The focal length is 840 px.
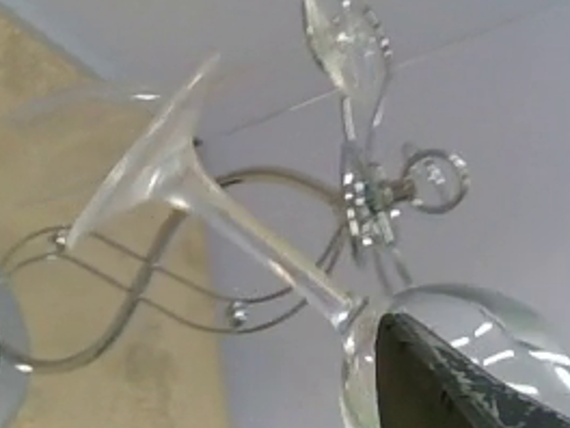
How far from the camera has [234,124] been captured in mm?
1068

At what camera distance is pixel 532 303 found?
86.0 centimetres

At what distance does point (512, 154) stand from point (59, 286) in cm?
50.1

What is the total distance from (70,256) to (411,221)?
0.39m

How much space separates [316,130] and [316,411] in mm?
338

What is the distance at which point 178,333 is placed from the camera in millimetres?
870

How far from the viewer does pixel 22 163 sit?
28.08 inches

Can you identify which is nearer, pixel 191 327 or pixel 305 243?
pixel 191 327

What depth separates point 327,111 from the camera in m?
1.04

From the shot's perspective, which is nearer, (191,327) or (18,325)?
(18,325)

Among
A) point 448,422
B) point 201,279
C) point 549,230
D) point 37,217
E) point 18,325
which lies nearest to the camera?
point 448,422

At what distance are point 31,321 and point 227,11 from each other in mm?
384

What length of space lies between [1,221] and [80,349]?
5.09 inches

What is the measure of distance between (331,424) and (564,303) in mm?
268

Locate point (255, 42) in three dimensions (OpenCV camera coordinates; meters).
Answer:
(-0.033, -0.188, 0.919)

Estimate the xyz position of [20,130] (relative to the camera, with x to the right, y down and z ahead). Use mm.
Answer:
(-233, -73, 723)

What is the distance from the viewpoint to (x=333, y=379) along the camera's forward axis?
2.997 feet

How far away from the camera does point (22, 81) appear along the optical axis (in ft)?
2.46

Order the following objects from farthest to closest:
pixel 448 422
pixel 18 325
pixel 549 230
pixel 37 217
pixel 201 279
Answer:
pixel 201 279
pixel 549 230
pixel 37 217
pixel 18 325
pixel 448 422

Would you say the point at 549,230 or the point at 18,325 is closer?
the point at 18,325

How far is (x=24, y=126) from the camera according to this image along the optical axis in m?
0.73

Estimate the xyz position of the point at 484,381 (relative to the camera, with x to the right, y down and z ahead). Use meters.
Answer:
(0.026, 0.022, 0.112)

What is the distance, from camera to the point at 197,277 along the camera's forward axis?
0.95 metres
